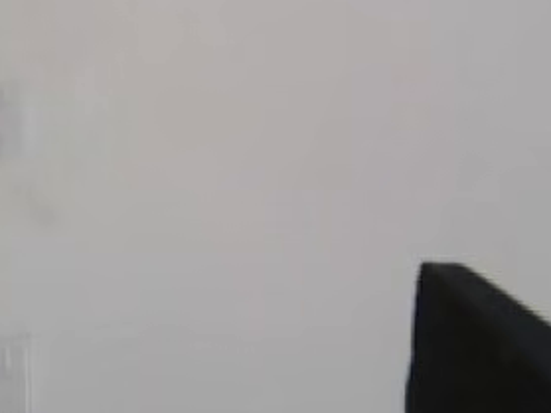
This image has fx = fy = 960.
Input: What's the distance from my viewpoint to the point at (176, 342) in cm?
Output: 35.9
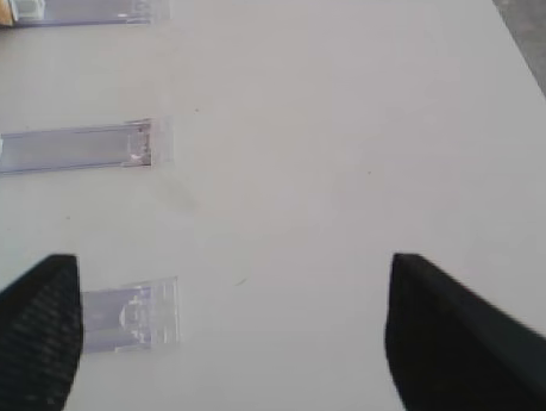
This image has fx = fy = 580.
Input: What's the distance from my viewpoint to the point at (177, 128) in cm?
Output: 40.8
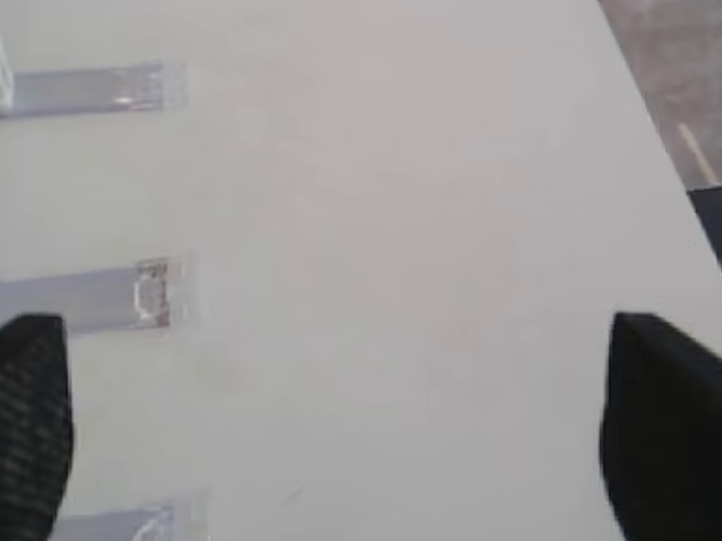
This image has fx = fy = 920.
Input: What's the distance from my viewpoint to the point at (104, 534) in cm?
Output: 41.0
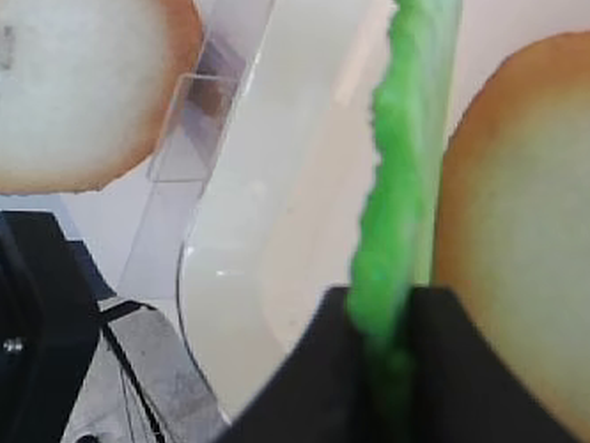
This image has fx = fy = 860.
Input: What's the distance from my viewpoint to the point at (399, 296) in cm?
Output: 10.6
